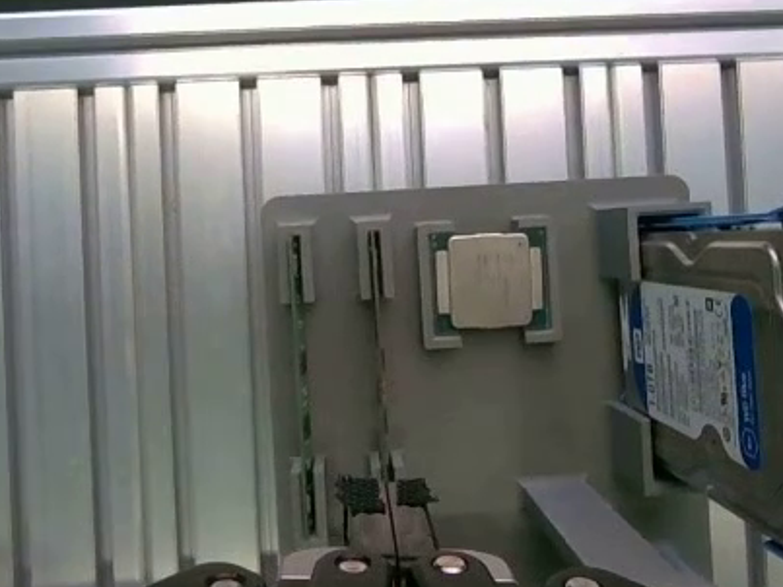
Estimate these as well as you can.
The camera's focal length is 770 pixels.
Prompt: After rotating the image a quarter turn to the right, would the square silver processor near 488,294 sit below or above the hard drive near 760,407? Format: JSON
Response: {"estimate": "above"}

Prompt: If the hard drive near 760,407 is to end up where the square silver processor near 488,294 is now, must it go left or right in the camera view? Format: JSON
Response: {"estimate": "left"}

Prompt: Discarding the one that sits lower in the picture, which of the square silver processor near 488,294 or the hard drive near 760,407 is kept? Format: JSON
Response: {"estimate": "the square silver processor"}

